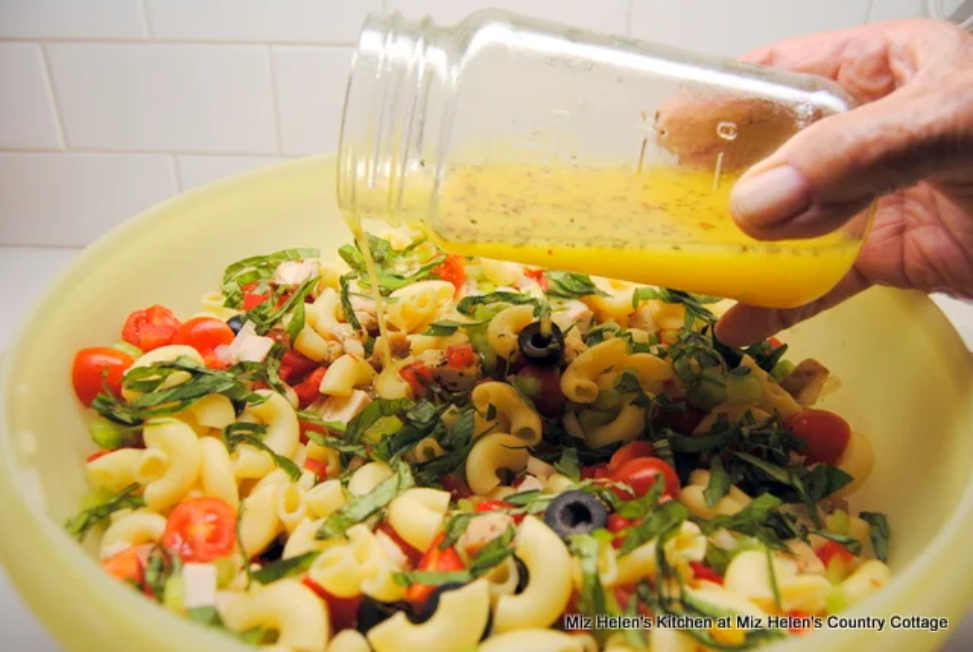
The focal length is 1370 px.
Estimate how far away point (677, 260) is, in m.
0.357
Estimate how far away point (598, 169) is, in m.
0.358
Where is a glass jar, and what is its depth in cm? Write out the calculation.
Position in the image: (579, 152)
Endpoints: (347, 102), (867, 216)
Apparent span = √((867 - 347)² + (216 - 102)²) = 532 px
Real span ≈ 14.0 cm
Depth = focal length · real span / apparent span = 1370 · 14.0 / 532 = 36.1 cm
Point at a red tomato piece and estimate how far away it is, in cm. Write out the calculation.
Position in the image: (201, 529)
Endpoints: (163, 540), (236, 520)
Apparent span = √((236 - 163)² + (540 - 520)²) = 76 px
Real span ≈ 2.0 cm
Depth = focal length · real span / apparent span = 1370 · 2.0 / 76 = 36.1 cm
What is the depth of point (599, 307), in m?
0.466
